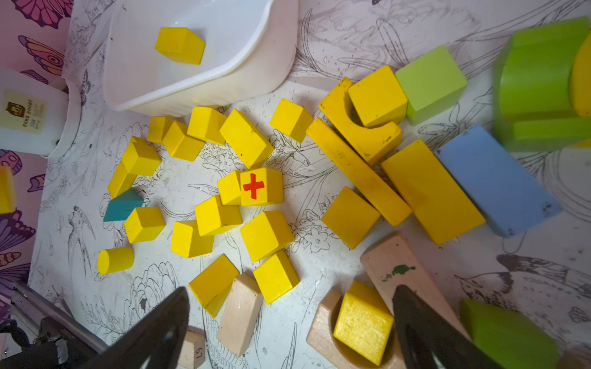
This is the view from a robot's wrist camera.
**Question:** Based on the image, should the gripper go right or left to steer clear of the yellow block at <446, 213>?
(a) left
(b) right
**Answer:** a

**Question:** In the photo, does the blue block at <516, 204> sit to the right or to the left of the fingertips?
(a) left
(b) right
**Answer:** b

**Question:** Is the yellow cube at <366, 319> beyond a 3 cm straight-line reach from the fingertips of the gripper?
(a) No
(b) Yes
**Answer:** b

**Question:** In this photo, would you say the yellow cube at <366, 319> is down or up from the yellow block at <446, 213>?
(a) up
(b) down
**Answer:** b

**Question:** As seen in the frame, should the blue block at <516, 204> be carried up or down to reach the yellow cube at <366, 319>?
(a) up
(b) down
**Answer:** b

